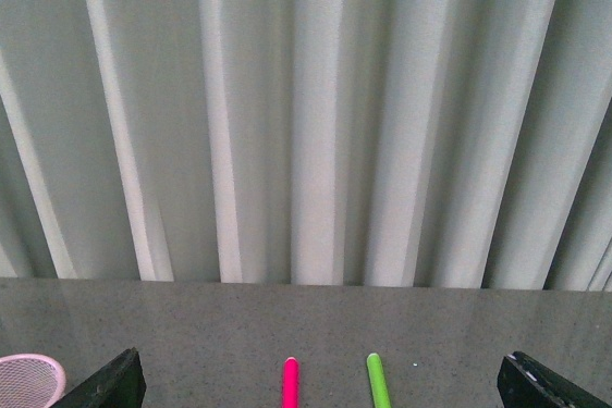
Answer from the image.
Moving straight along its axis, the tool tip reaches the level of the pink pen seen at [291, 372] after 11 inches.
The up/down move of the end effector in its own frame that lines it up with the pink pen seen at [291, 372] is 10 inches down.
